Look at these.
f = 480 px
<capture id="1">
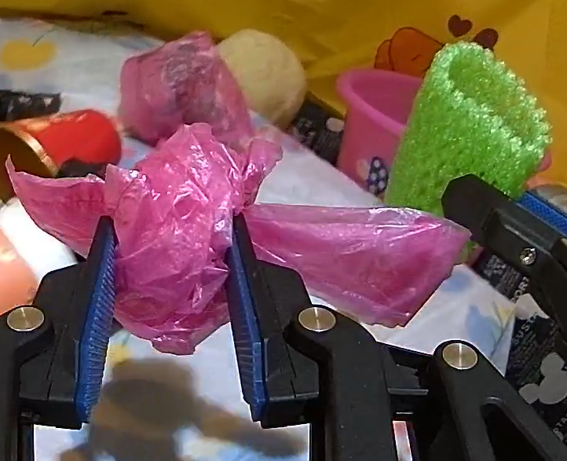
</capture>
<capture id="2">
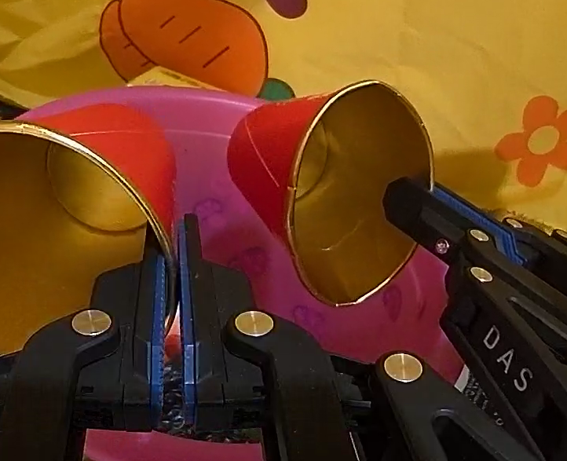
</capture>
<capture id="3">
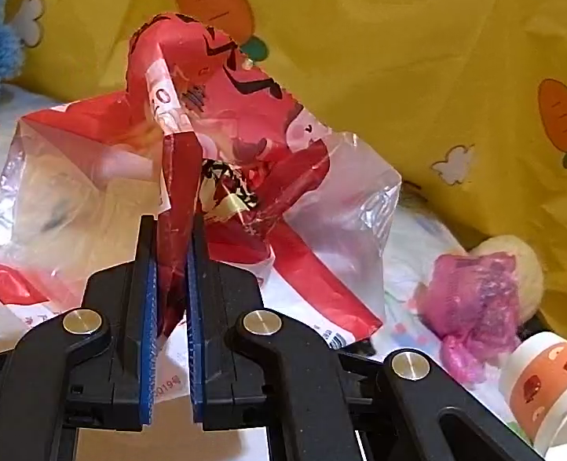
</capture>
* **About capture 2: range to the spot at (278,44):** 38.6 centimeters
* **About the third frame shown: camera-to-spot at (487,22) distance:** 44.9 centimeters
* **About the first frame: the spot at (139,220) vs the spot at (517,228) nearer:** the spot at (139,220)
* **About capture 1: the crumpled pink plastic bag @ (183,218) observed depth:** 10.4 centimeters
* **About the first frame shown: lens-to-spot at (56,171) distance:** 24.3 centimeters
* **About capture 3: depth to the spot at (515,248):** 64.2 centimeters
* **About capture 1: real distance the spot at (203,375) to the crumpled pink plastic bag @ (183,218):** 15.8 centimeters
